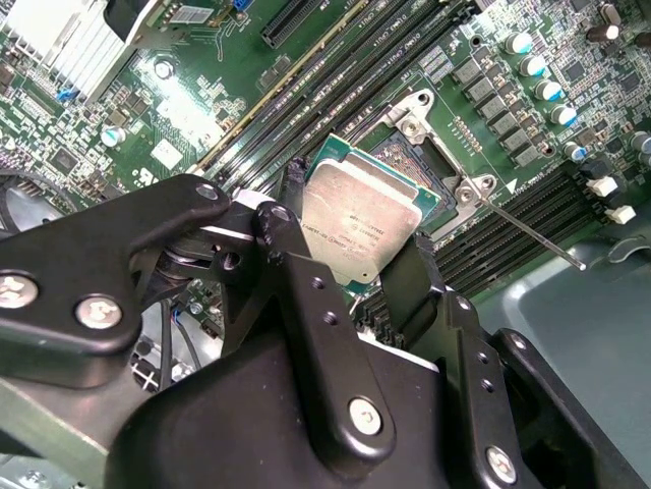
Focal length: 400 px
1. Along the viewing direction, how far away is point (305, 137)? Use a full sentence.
Point (305, 137) appears at a camera distance of 20.0 cm.
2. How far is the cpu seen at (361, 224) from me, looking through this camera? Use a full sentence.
The distance from the camera to the cpu seen at (361, 224) is 14.7 cm.
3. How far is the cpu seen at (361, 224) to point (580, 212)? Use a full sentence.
The cpu seen at (361, 224) and point (580, 212) are 13.9 cm apart.
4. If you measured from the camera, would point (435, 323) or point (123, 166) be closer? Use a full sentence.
Of point (435, 323) and point (123, 166), the one in front from the camera's view is point (435, 323).
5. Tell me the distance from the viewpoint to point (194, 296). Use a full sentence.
The estimated depth of point (194, 296) from the camera is 25.3 cm.
